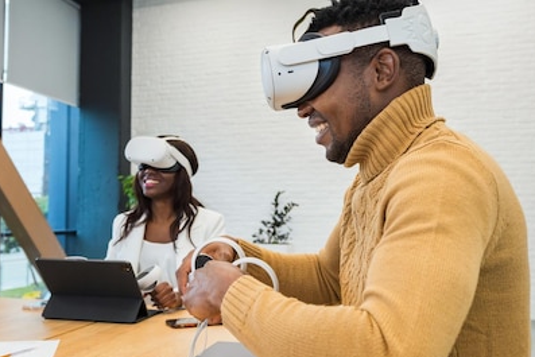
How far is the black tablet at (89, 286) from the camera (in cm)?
166.4
